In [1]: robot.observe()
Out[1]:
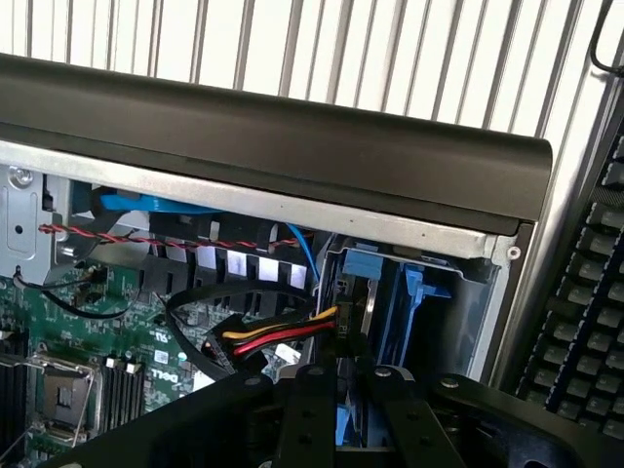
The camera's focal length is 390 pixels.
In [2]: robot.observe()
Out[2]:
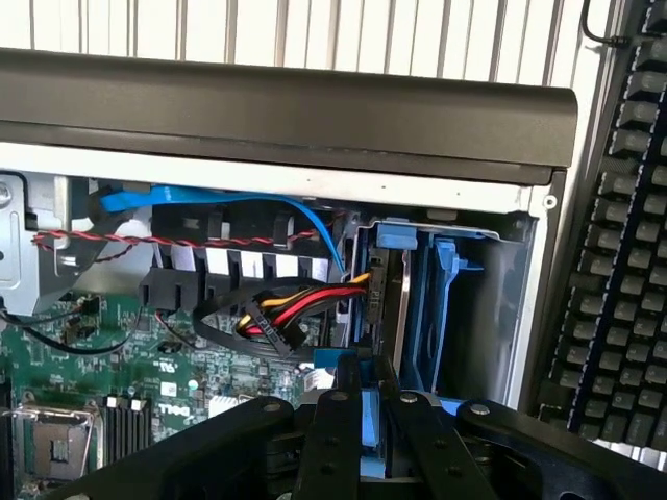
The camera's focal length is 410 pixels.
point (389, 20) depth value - 31.2 cm
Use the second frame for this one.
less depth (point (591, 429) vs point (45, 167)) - Point (45, 167)
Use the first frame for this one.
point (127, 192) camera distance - 17.2 cm
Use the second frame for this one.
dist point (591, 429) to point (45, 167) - 38.3 cm
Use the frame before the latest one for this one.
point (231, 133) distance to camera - 15.2 cm
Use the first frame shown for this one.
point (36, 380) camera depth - 38.1 cm
